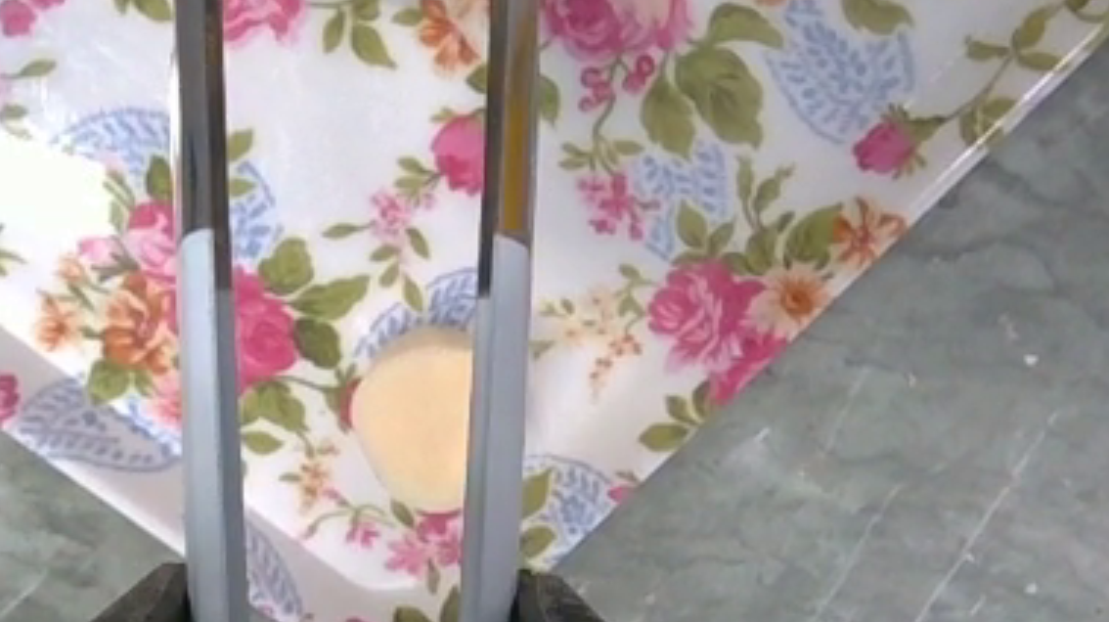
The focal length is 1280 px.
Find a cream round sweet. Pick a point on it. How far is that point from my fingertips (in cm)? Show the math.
Where the fingertips would meet: pixel (360, 594), depth ≈ 14.9 cm
Cream round sweet: pixel (418, 388), depth ≈ 23.3 cm
Forward = object depth − fingertip depth = 23.3 − 14.9 = 8.4 cm
Right of the fingertips ≈ 0.7 cm
Down from the fingertips ≈ -2.7 cm
Distance = √(forward² + right² + down²) = √(8.4² + 0.7² + (-2.7)²) = 8.9 cm
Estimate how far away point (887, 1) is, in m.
0.225
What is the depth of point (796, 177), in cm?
23.9
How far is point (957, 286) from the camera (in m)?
0.253
